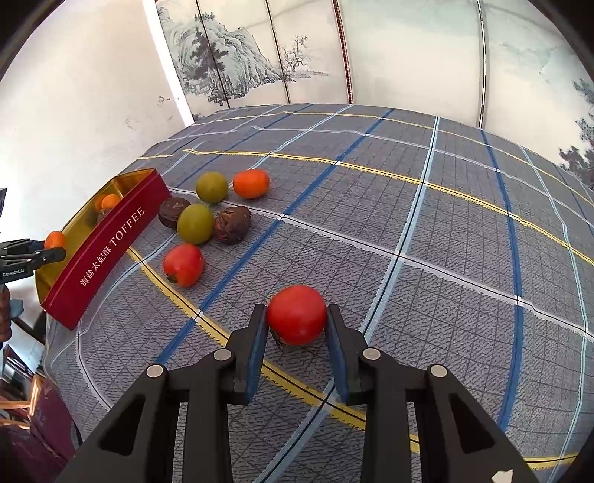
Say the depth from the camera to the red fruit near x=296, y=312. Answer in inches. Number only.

4.1

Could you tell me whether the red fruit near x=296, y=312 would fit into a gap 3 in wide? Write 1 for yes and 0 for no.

1

